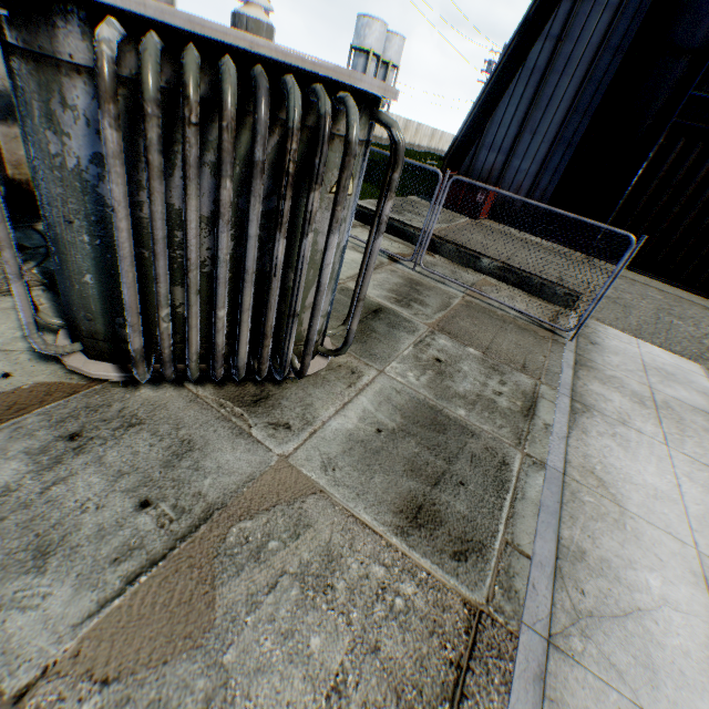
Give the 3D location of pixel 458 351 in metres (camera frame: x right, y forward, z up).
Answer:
(1.69, 5.78, 0.05)

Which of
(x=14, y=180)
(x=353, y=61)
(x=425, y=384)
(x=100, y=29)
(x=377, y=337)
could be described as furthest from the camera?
(x=353, y=61)

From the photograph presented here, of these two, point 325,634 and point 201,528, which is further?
point 201,528

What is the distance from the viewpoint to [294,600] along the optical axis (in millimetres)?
2383

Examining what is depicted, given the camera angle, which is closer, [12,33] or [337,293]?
[12,33]

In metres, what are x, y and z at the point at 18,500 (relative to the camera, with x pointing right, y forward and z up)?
(-2.34, 2.47, -1.01)

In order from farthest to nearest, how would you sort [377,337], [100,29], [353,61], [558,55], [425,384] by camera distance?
[353,61]
[558,55]
[377,337]
[425,384]
[100,29]

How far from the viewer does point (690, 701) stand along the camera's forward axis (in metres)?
2.47

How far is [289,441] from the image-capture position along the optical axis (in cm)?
346

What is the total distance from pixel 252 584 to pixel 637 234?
51.5 ft

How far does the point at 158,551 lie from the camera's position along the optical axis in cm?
243

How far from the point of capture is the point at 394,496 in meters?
3.24

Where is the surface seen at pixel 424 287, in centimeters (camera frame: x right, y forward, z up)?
(155, 779, 147)

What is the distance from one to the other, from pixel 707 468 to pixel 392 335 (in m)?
4.67

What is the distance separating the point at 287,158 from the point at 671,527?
5144mm

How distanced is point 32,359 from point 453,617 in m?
4.41

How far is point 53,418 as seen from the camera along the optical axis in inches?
120

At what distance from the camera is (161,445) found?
121 inches

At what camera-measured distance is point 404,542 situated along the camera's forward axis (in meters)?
2.91

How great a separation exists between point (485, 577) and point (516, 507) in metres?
0.89

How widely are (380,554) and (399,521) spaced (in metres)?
0.35

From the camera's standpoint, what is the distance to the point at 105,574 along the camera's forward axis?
2.25 metres

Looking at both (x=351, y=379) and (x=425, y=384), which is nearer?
(x=351, y=379)
